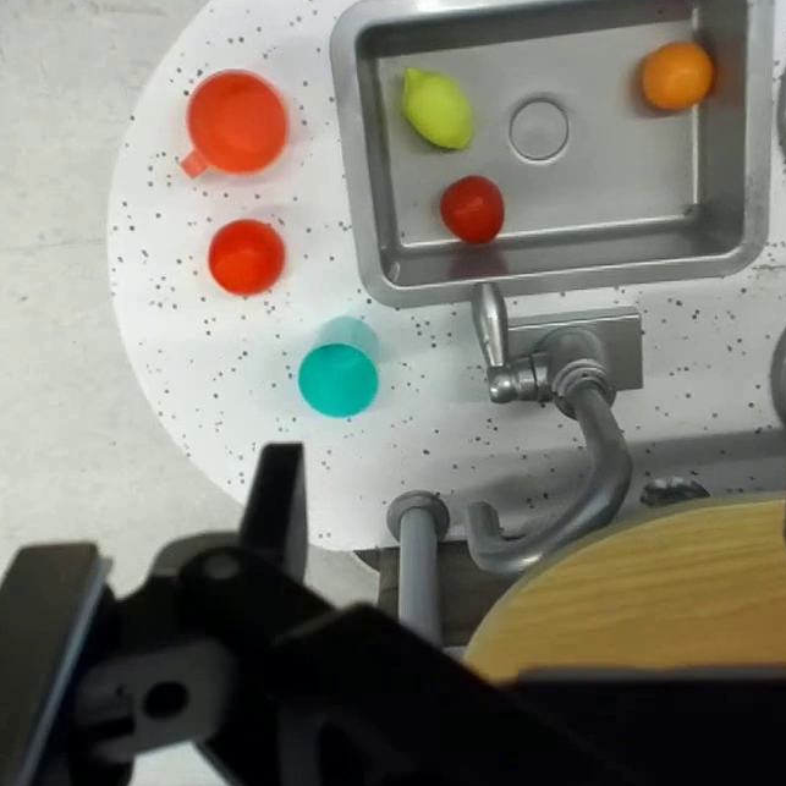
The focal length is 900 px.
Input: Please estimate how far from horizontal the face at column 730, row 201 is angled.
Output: 76°
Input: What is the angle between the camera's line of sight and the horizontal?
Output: 68°
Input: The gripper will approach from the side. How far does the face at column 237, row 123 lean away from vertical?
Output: 88°
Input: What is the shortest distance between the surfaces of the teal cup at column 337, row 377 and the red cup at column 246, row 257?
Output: 4 cm
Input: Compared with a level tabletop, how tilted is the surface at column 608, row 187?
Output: 4°
